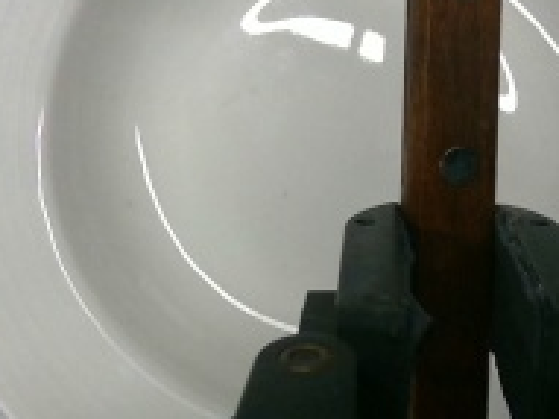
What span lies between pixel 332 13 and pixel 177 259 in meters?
0.082

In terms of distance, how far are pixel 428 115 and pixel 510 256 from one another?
0.023 metres

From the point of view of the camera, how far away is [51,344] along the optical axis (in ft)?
0.530

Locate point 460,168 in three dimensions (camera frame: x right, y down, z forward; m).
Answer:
(0.026, -0.006, 0.089)

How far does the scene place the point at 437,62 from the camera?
88mm

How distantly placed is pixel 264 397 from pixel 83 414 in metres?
0.108

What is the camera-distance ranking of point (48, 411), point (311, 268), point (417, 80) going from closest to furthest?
point (417, 80)
point (48, 411)
point (311, 268)

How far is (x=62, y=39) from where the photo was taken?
173 mm

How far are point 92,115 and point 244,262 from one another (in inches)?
2.18

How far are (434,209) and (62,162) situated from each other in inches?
4.45

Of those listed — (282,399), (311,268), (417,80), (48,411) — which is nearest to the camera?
(282,399)

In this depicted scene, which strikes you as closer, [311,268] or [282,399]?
[282,399]

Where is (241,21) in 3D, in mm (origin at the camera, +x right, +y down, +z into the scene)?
(-10, -53, 185)

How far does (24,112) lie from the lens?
0.170 metres

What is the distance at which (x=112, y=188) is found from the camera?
17.9 centimetres

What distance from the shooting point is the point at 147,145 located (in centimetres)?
18.4

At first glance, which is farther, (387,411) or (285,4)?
(285,4)

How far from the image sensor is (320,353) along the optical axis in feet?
0.229

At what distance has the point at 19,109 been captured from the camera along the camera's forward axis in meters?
0.170

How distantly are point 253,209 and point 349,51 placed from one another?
0.053 m

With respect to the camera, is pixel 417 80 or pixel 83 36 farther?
pixel 83 36

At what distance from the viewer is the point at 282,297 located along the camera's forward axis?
177 mm

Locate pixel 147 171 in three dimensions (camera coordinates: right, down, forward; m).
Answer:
(-0.035, -0.010, 0.183)
